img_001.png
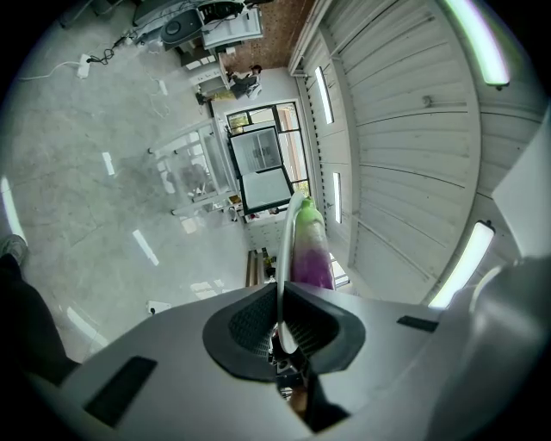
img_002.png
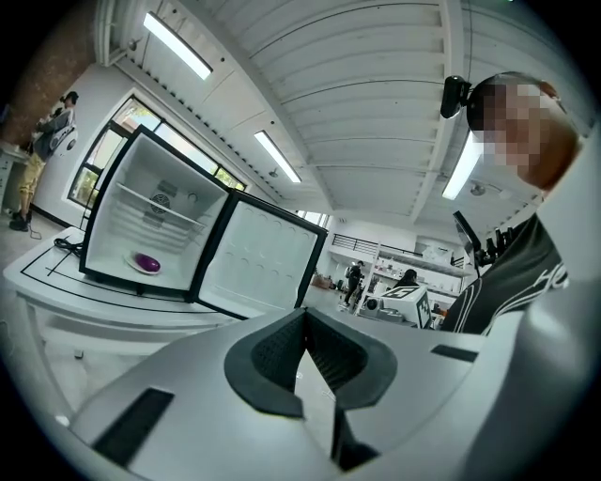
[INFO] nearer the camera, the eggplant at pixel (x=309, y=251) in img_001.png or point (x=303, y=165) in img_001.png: the eggplant at pixel (x=309, y=251) in img_001.png
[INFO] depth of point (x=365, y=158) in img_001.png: 2.0 metres
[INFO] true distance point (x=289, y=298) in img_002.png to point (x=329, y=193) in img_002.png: 3.1 metres
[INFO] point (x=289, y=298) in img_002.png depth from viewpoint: 0.5 metres
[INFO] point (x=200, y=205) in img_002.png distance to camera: 0.6 metres
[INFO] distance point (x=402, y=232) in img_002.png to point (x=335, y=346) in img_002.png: 4.1 metres
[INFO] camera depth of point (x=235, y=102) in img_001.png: 2.9 metres
